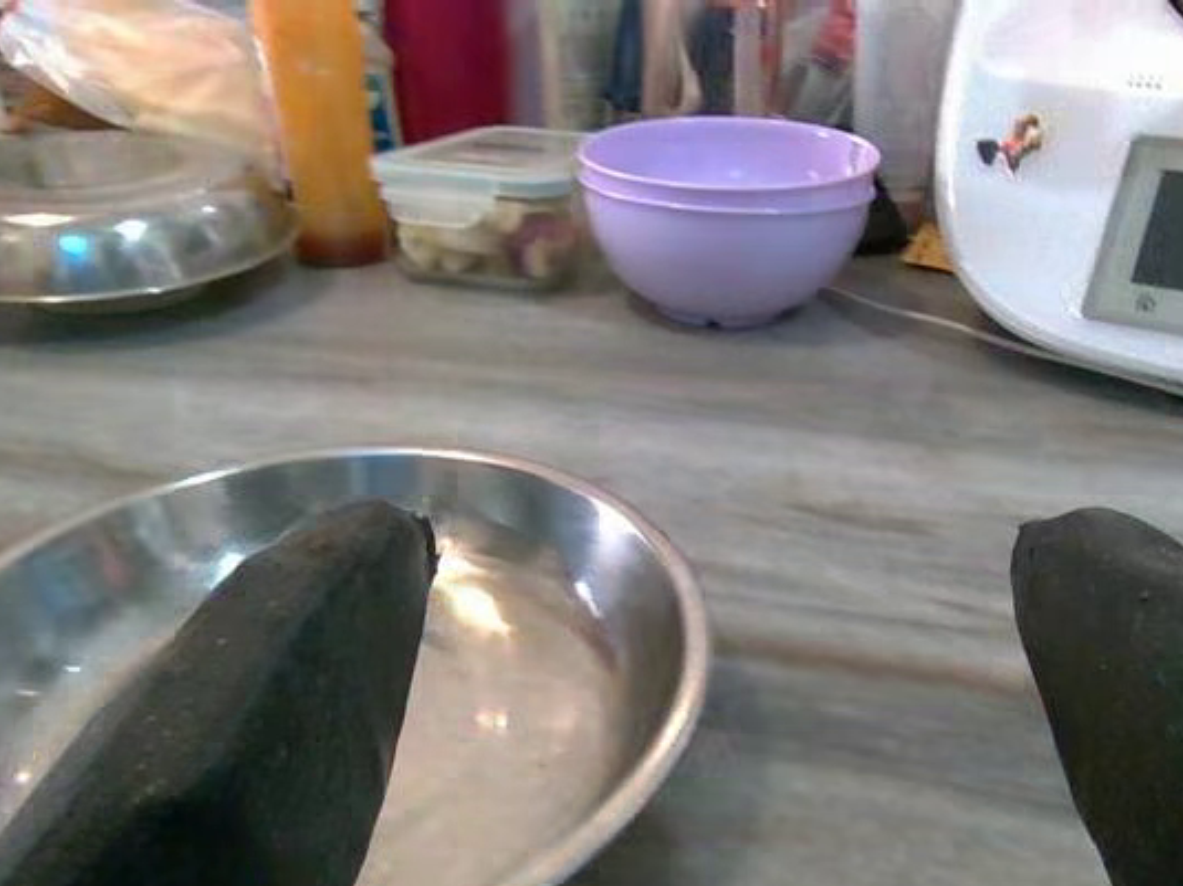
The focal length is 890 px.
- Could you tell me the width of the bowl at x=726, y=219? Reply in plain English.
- I'd say 12.7 cm.
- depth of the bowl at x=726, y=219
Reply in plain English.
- I'd say 37.5 cm.
